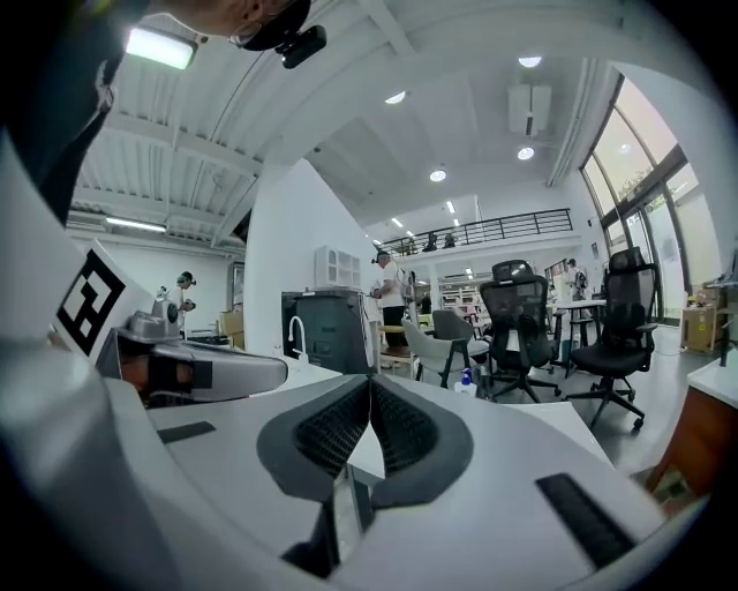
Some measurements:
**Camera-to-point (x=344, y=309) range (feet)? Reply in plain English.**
Relative to the camera, point (x=344, y=309) sits at a depth of 4.7 feet.

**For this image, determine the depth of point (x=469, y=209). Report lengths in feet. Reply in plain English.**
Looking through the camera, point (x=469, y=209) is about 20.7 feet away.

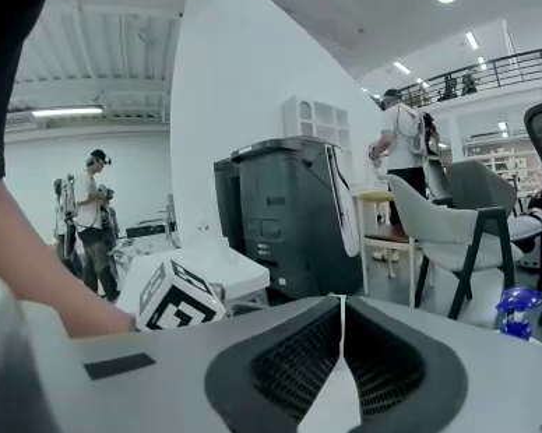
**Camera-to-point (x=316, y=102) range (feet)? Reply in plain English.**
Relative to the camera, point (x=316, y=102) sits at a depth of 8.2 feet.

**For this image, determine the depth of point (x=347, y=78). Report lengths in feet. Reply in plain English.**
Looking through the camera, point (x=347, y=78) is about 10.4 feet away.

